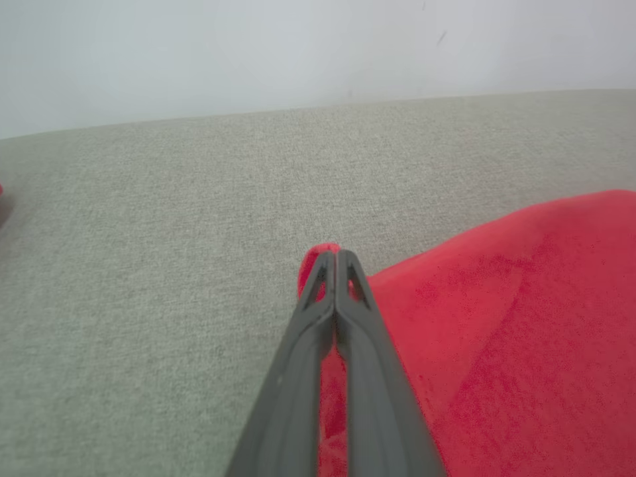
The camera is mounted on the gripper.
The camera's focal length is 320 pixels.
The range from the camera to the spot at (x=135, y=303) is 6 in.
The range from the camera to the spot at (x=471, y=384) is 5 in.
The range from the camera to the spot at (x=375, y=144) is 9 in.
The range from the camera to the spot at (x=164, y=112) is 18 in.
